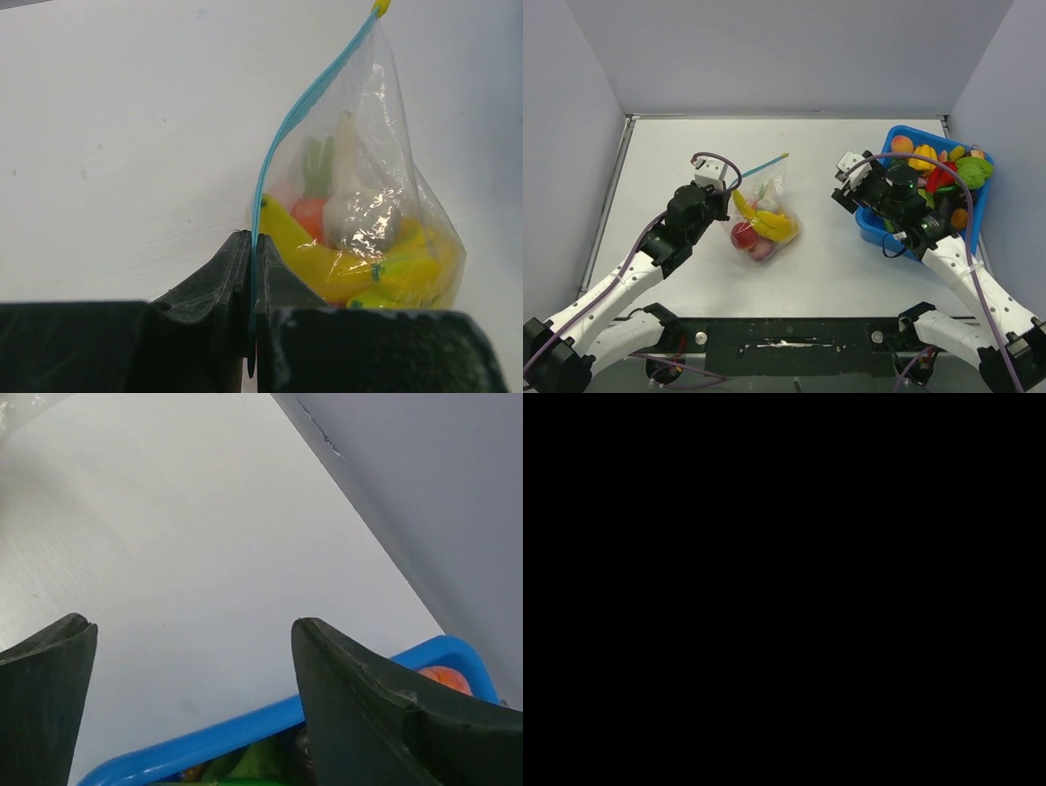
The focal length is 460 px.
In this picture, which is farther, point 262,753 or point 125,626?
point 125,626

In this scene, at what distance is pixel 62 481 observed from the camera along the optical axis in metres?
0.388

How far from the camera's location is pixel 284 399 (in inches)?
23.50

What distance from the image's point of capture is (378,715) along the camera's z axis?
0.088m

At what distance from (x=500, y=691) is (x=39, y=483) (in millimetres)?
671

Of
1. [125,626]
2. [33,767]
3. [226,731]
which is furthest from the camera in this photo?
[125,626]

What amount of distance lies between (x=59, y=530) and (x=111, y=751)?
18.9 cm

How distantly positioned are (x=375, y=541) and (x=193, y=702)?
33.3 cm

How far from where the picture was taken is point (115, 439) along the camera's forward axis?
43.1 centimetres

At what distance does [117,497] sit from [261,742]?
0.252 meters

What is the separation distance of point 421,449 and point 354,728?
53.0 cm

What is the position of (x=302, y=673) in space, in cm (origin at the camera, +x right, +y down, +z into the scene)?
(1.2, 2.6, 14.8)

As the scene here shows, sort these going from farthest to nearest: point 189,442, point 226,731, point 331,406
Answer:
1. point 331,406
2. point 189,442
3. point 226,731

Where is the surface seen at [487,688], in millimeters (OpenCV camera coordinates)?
(198, 87, 436)

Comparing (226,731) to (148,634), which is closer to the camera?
(226,731)

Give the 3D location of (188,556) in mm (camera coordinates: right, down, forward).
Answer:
(-73, -32, 444)

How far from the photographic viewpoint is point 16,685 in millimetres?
86

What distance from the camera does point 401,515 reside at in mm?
631

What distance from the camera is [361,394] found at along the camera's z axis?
563 millimetres

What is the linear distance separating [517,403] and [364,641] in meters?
0.290

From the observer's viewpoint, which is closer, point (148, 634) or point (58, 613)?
point (58, 613)

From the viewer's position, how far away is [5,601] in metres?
0.336

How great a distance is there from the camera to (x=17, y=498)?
36.1 centimetres
